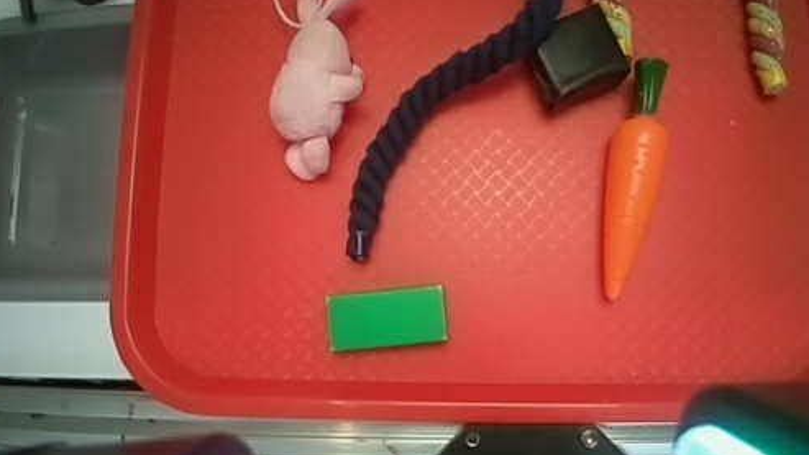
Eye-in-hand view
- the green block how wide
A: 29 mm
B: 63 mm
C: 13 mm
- A: 29 mm
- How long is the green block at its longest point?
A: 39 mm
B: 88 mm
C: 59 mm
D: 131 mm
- C: 59 mm
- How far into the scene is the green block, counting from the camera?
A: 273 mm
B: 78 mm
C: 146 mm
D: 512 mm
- A: 273 mm
